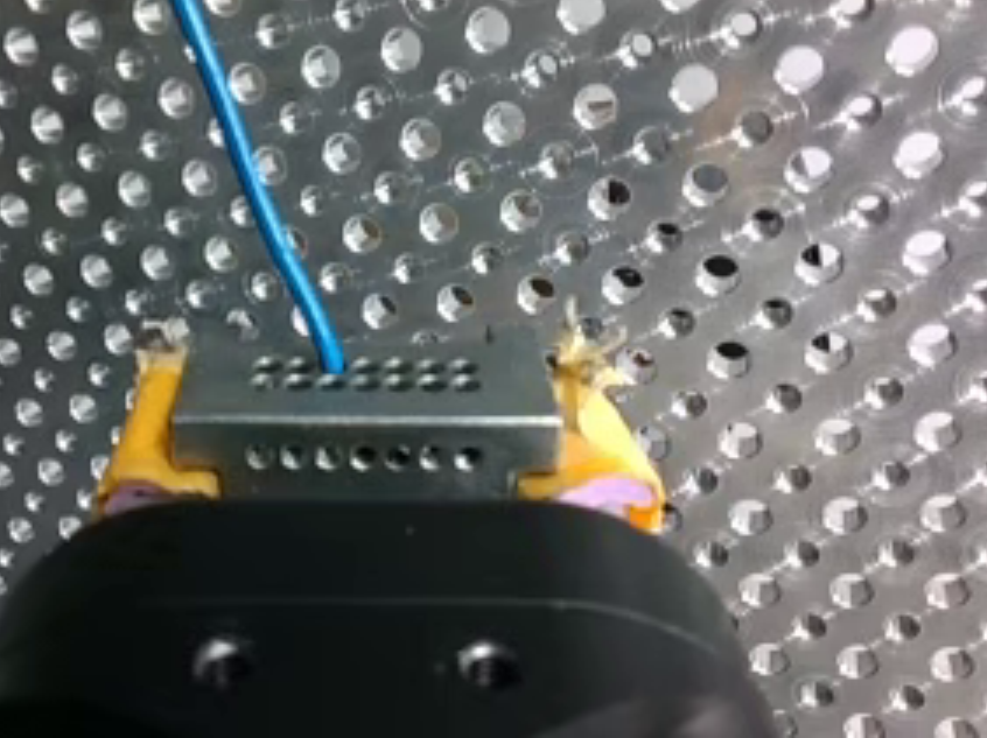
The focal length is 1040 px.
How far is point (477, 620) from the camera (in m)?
0.077
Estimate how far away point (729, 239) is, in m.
0.225
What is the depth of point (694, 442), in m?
0.246
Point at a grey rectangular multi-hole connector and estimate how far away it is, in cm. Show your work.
Position in the image: (432, 424)
Edge pixels: (177, 431), (558, 412)
Apparent span = √((558 - 177)² + (431 - 412)²) = 381 px
Real span ≈ 4.2 cm
Depth = focal length × real span / apparent span = 1040 × 4.2 / 381 = 11.5 cm
